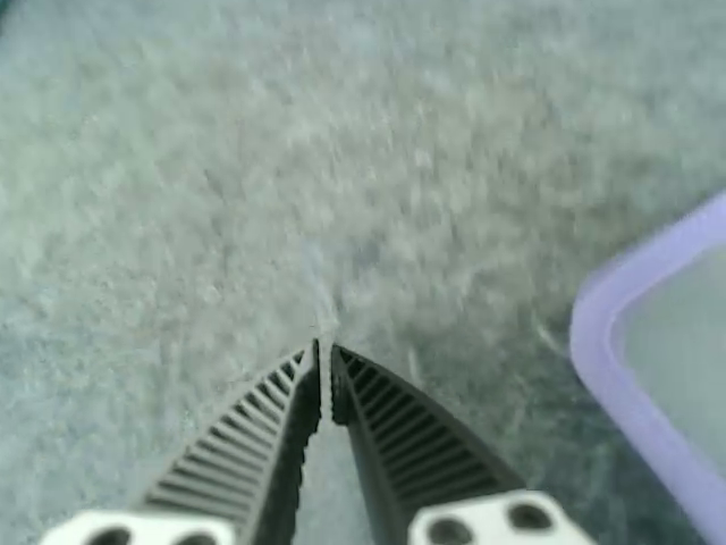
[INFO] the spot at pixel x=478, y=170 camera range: 0.19m
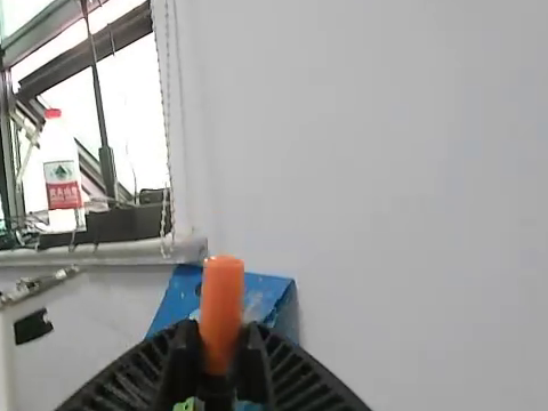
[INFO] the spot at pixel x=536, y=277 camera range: 0.38m
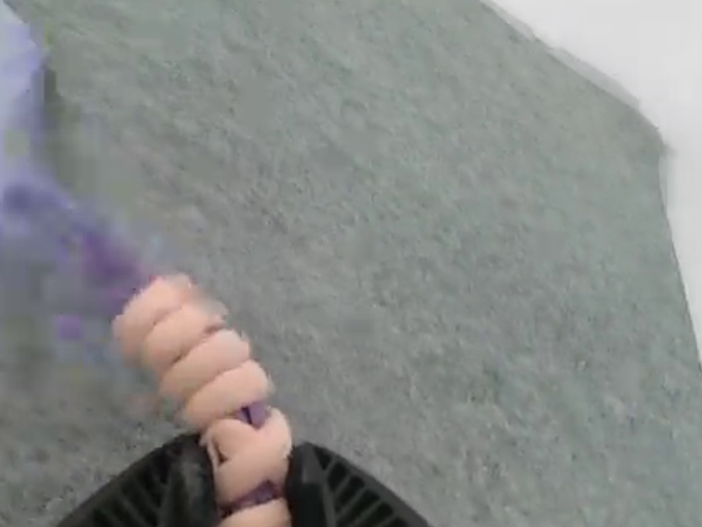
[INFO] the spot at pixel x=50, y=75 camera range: 0.30m
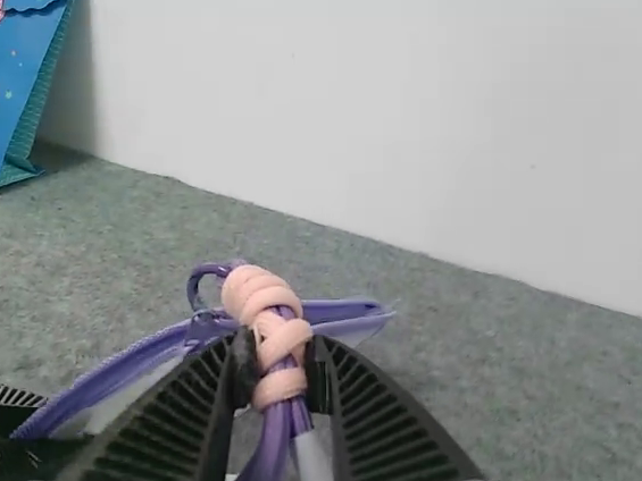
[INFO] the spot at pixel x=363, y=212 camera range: 0.59m
